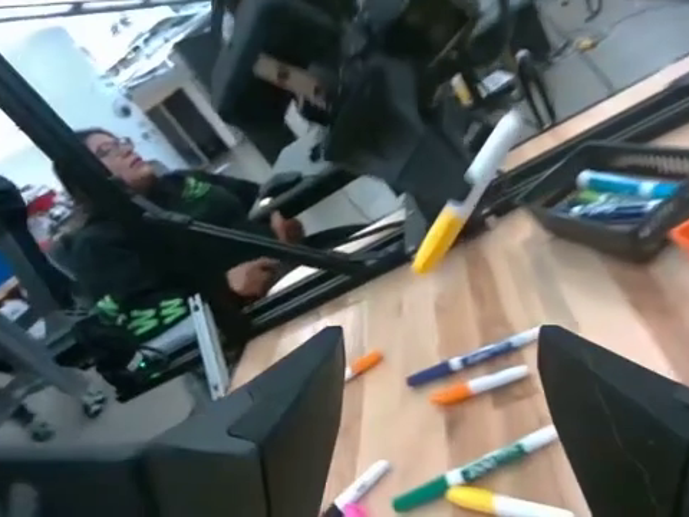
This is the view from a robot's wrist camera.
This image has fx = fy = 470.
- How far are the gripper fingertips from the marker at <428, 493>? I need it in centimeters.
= 27.4
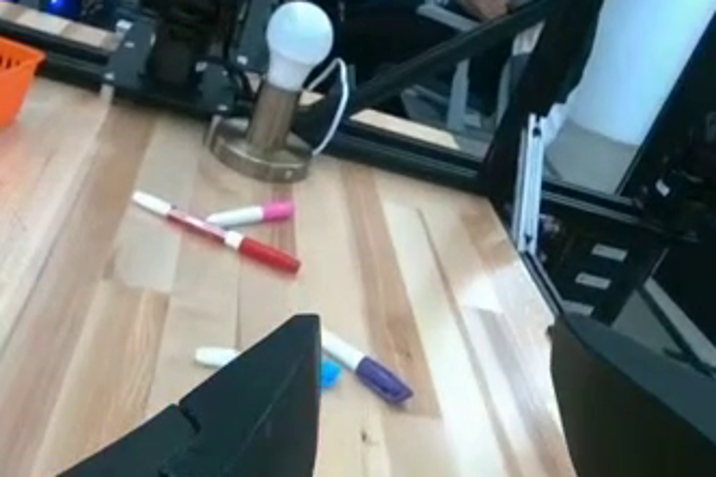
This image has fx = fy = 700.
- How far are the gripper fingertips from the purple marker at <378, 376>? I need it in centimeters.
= 33.7
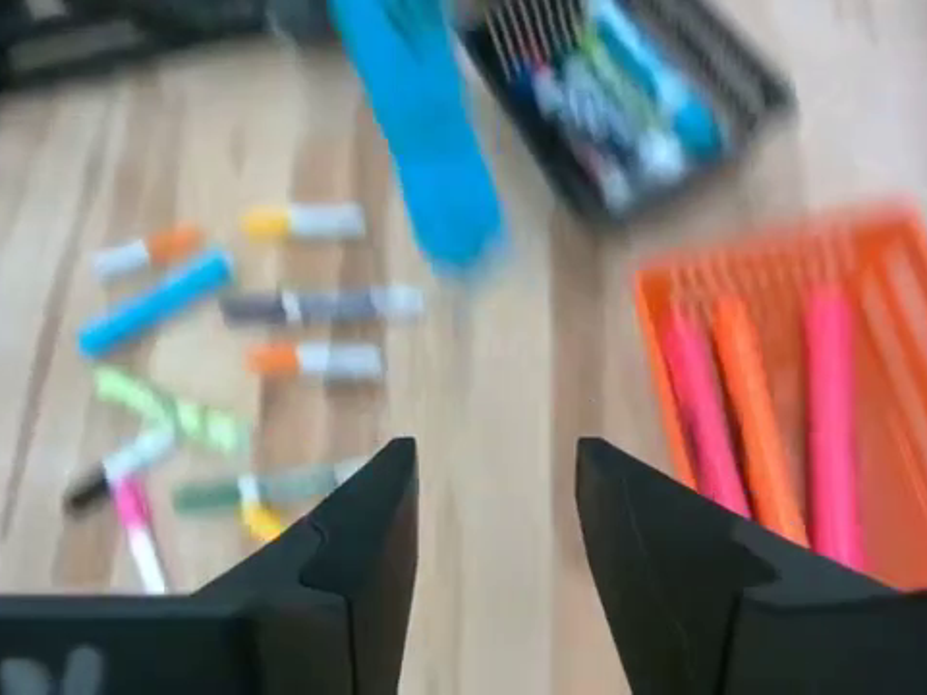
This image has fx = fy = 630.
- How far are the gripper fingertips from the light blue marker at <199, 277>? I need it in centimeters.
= 34.4
